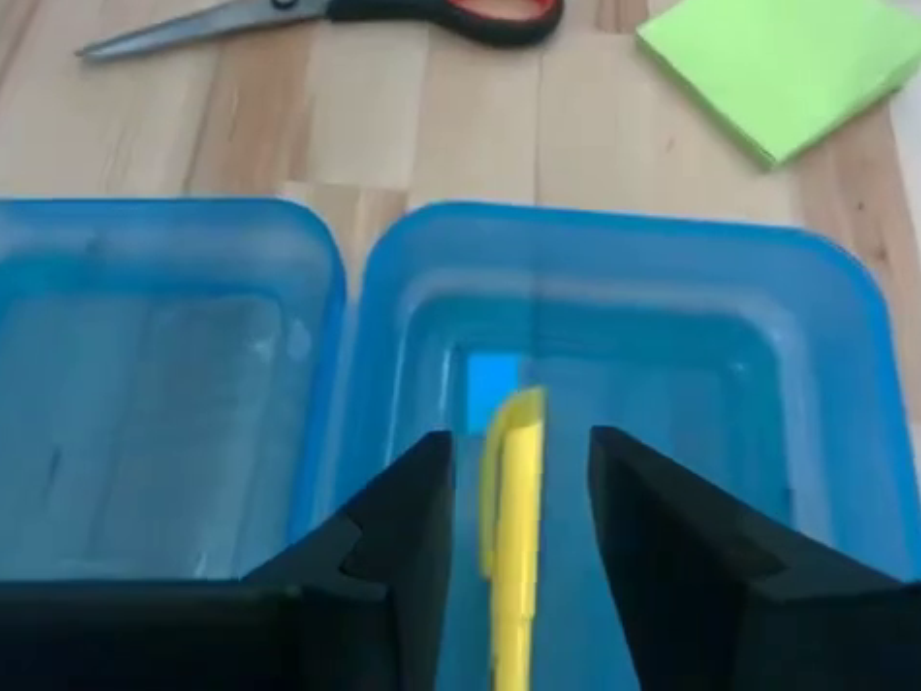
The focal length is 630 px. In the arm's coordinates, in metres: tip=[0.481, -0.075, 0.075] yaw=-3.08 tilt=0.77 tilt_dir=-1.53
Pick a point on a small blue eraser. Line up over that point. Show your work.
Small blue eraser: at (491, 377)
Where the gripper would land: (493, 519)
Gap right in the image ≈ 0.001 m
Gap up in the image ≈ 0.044 m
Image right, in the arm's axes = (cos(yaw), sin(yaw)) = (cos(-3.08), sin(-3.08)) = (-0.998, -0.062)
Image up, in the arm's axes = (-sin(yaw), cos(yaw)) = (0.062, -0.998)
Move = gap right × image right + gap up × image up = 0.001 × (-0.998, -0.062) + 0.044 × (0.062, -0.998) = (0.002, -0.044) m
New position = tip + move = (0.481, -0.075) + (0.002, -0.044) = (0.483, -0.119) m
Distance to move = √(0.002² + (-0.044)²) = 0.044 m
Lined up before moving (within 0.02 m)? 0.044 ≥ 0.02, so no
